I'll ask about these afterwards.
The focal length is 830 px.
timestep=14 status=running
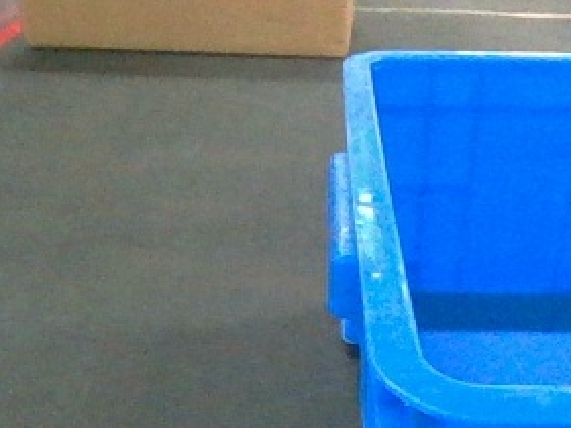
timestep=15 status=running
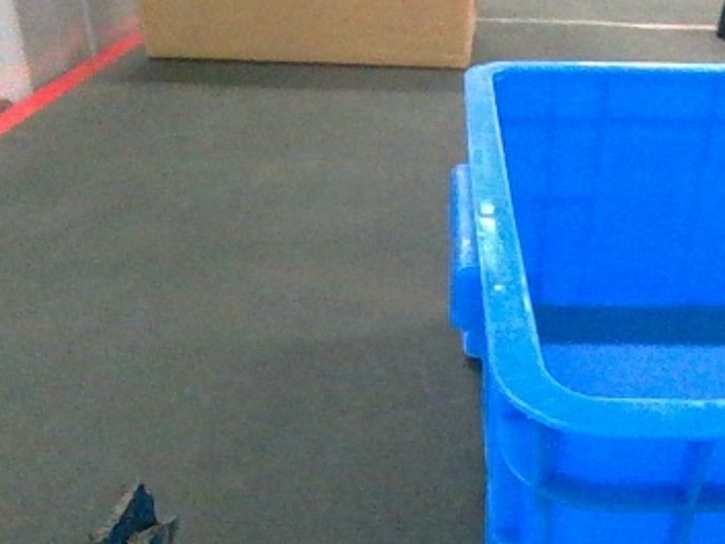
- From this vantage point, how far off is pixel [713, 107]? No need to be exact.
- Roughly 0.47 m.
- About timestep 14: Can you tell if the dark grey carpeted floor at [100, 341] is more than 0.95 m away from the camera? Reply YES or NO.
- NO.
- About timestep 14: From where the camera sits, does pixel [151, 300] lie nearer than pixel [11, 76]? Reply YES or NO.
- YES.
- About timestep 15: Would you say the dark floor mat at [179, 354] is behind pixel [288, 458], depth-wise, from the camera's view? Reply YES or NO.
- YES.
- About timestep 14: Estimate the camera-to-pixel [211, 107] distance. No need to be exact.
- Roughly 0.96 m.
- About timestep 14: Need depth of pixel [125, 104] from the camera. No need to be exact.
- Roughly 0.97 m.
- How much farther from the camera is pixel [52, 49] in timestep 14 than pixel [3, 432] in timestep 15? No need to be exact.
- 0.72 m.
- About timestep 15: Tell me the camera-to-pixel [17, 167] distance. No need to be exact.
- Roughly 0.84 m.
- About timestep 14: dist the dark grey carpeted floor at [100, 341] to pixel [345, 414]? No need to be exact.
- Roughly 0.17 m.
